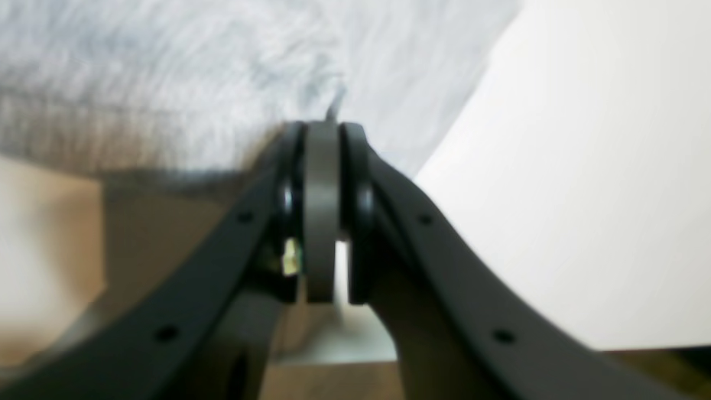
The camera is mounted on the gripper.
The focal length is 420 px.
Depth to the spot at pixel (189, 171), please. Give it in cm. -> The spot at pixel (189, 171) appears at a camera distance of 12.8 cm.
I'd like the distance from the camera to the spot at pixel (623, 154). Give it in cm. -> Relative to the camera, the spot at pixel (623, 154) sits at a depth of 19.5 cm.
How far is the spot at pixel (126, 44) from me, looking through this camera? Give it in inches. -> Measured from the camera, the spot at pixel (126, 44) is 4.5 in away.
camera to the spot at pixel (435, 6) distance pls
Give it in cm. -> In this image, the depth of the spot at pixel (435, 6) is roughly 14.1 cm.
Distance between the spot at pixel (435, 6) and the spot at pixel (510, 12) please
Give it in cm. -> The spot at pixel (510, 12) lies at a distance from the spot at pixel (435, 6) of about 3.3 cm.
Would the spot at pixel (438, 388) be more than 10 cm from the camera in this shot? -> No
